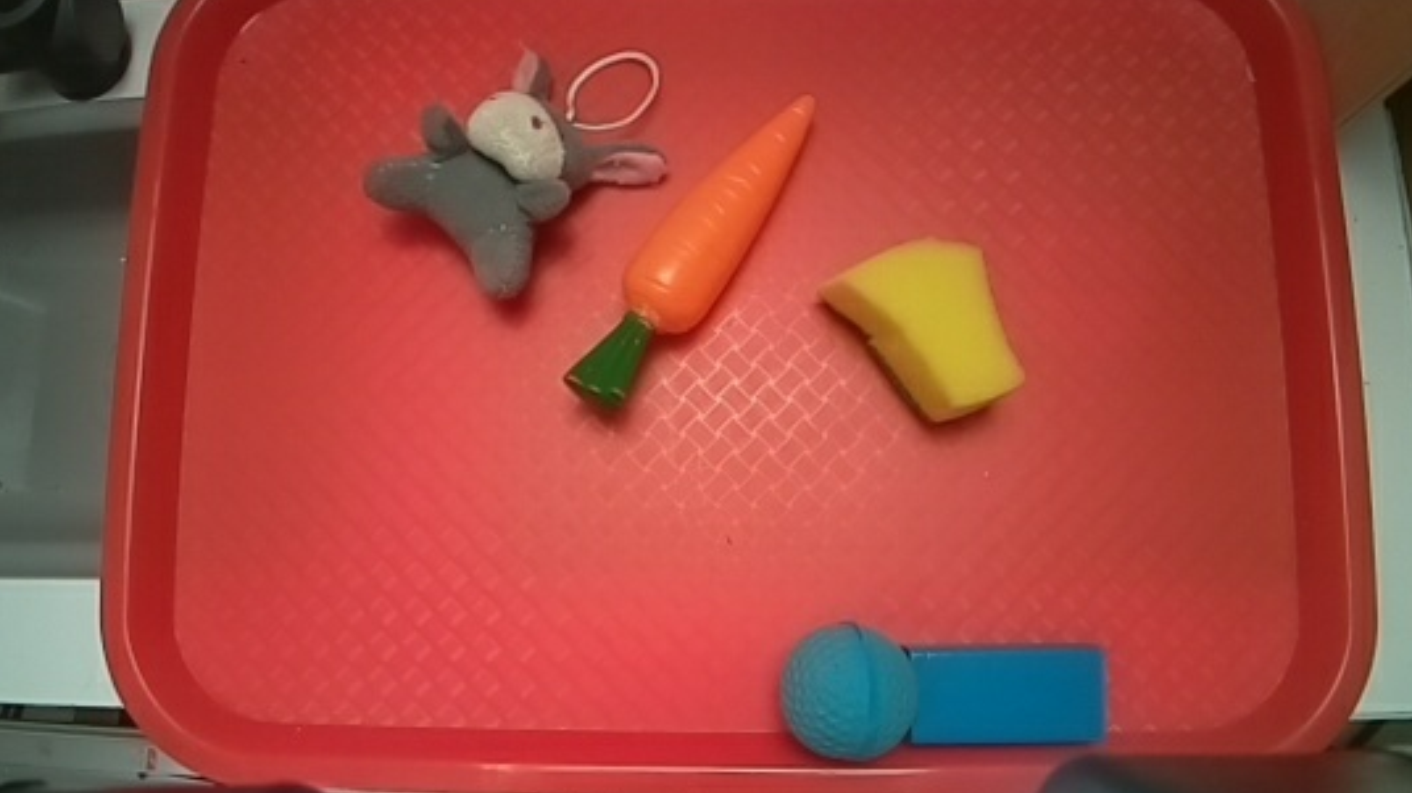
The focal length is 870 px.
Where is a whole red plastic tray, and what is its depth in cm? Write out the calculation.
Pixel: (185, 541)
Opposite edges: (118, 347), (1354, 356)
Span in the image = √((1354 - 118)² + (356 - 347)²) = 1236 px
True span ≈ 37.9 cm
Depth = focal length × true span / span in the image = 870 × 37.9 / 1236 = 26.7 cm
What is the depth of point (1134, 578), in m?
0.260
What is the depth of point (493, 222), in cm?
25.0
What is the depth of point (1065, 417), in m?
0.265
